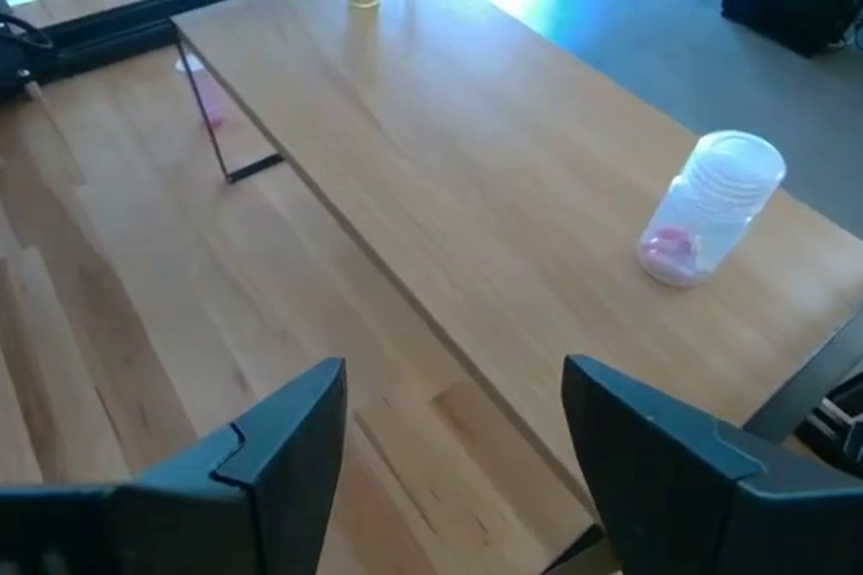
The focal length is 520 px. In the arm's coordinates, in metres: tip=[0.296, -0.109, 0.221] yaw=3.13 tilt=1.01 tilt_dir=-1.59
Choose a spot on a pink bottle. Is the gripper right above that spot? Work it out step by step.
Pink bottle: pixel (708, 207)
Where the gripper would land: (432, 568)
Offset right in the picture ≈ 0.103 m
Offset up in the picture ≈ 0.096 m
Picture right, in the arm's axes = (cos(yaw), sin(yaw)) = (cos(3.13), sin(3.13)) = (-1.000, 0.012)
Picture up, in the arm's axes = (-sin(yaw), cos(yaw)) = (-0.012, -1.000)
Move = offset right * picture right + offset up * picture up = 0.103 * (-1.000, 0.012) + 0.096 * (-0.012, -1.000) = (-0.104, -0.095) m
Goal = tip + move = (0.296, -0.109) + (-0.104, -0.095) = (0.192, -0.204) m
Length of the move = sqrt((-0.104)^2 + (-0.095)^2) = 0.141 m
Lined up (within 0.02 m)? 0.141 >= 0.02, so no
